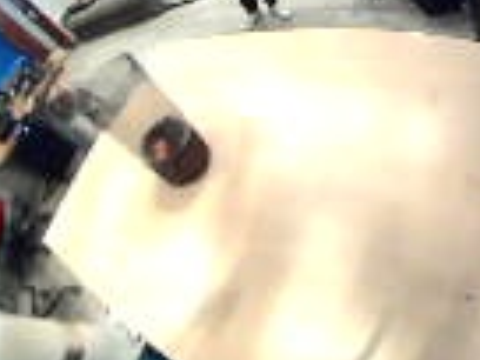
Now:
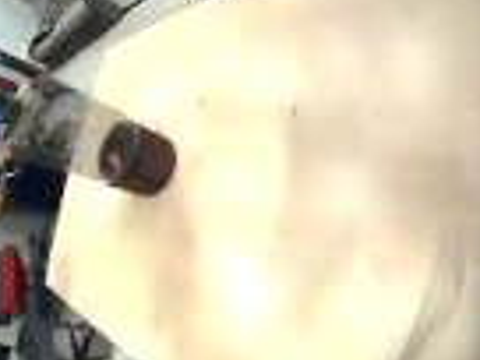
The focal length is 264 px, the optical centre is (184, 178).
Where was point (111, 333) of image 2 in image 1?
[107, 299]
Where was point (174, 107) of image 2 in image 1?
[215, 115]
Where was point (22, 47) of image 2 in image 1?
[58, 11]
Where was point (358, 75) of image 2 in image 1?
[378, 137]
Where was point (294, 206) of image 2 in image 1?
[304, 224]
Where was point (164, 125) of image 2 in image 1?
[202, 127]
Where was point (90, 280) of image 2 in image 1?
[100, 249]
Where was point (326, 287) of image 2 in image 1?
[316, 292]
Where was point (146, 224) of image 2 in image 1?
[166, 211]
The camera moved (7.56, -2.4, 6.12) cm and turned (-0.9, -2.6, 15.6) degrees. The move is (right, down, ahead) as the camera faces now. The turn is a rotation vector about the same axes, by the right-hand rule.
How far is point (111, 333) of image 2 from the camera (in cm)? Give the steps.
Same point in image 1: (107, 299)
Lens distortion: too large to triangulate
Estimated depth ≈ 45.4 cm
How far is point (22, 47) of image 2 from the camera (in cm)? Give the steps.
Same point in image 1: (58, 11)
Lens distortion: too large to triangulate
Estimated depth ≈ 346.8 cm
